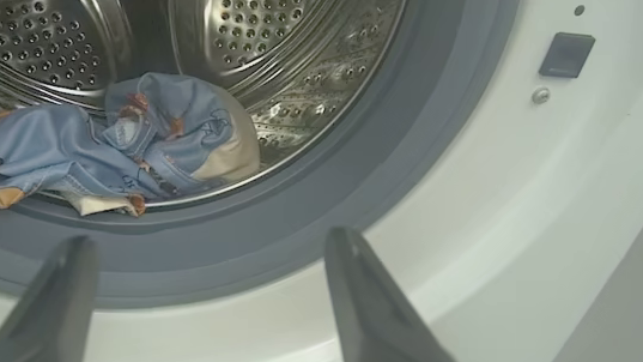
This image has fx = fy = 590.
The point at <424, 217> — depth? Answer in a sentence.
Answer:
From the lens, the point at <424, 217> is about 34.4 centimetres away.
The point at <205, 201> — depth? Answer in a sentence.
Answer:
From the lens, the point at <205, 201> is about 37.7 centimetres away.
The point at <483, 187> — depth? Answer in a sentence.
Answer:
From the lens, the point at <483, 187> is about 34.0 centimetres away.
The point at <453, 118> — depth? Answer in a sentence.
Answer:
From the lens, the point at <453, 118> is about 30.4 centimetres away.
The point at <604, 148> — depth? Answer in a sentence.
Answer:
From the lens, the point at <604, 148> is about 32.5 centimetres away.
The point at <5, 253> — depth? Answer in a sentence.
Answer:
From the lens, the point at <5, 253> is about 27.3 centimetres away.
